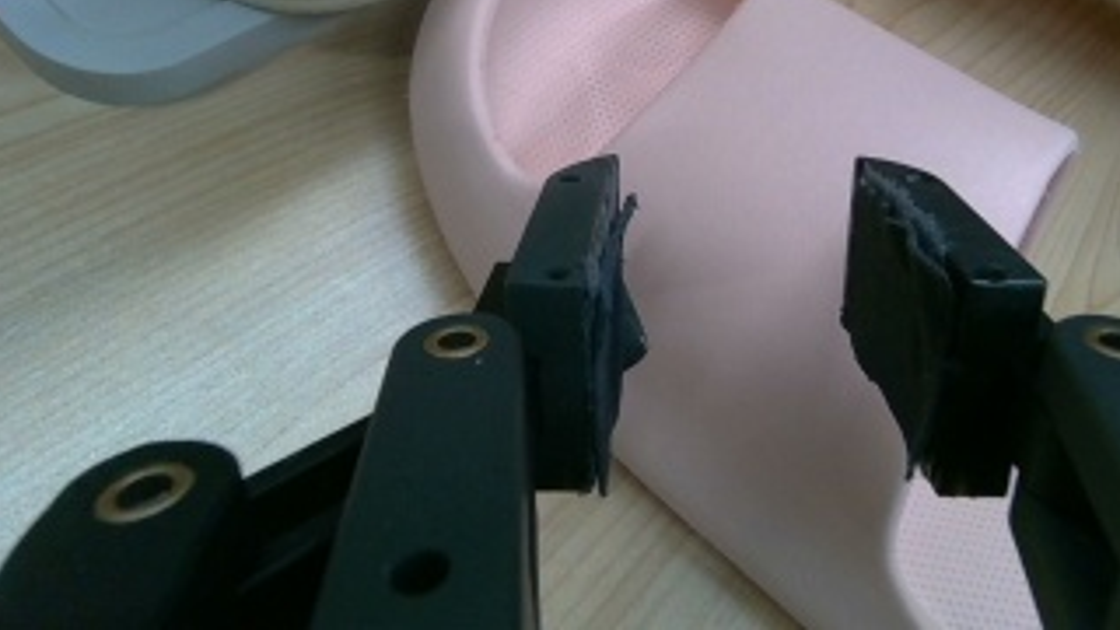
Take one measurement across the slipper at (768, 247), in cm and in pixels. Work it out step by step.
Physical span: about 10.6 cm
Edge pixels: (642, 477), (887, 32)
Span in the image = sqrt((887 - 642)^2 + (477 - 32)^2) = 508 px
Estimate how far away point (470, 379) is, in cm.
6.8
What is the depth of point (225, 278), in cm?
15.6
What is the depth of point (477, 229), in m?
0.156
